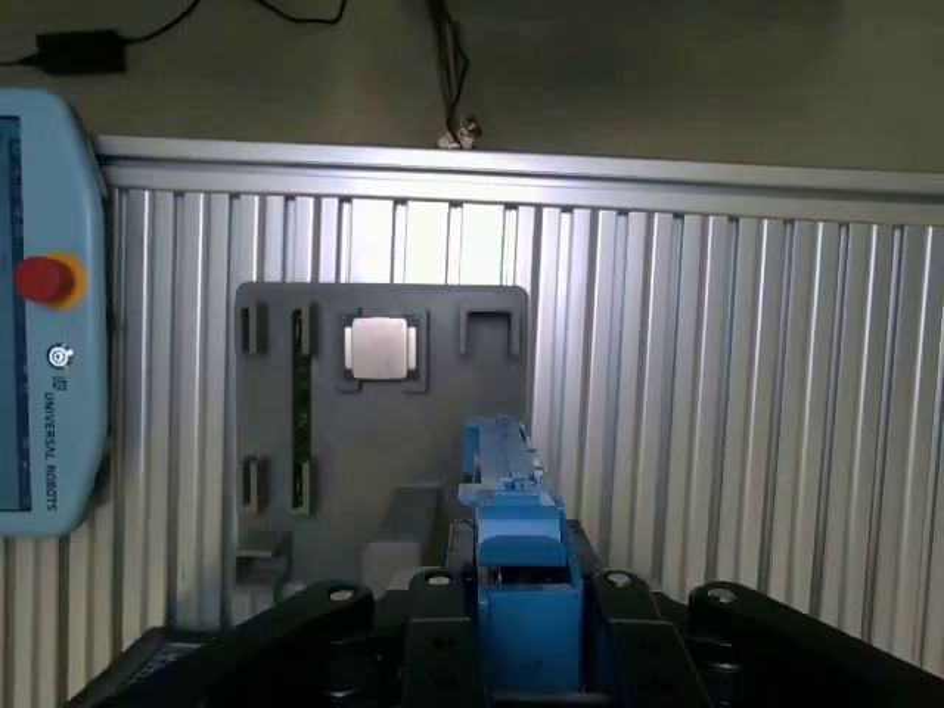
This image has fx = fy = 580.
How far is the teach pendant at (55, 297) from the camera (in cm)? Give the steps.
Real span ≈ 29.0 cm
Endpoints: (55, 95), (55, 536)
Span in the image = 536 − 95 = 441 px
Depth = focal length × real span / span in the image = 580 × 29.0 / 441 = 38.1 cm
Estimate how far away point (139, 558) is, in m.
0.42
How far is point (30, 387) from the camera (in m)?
0.38
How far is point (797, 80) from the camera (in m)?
1.23
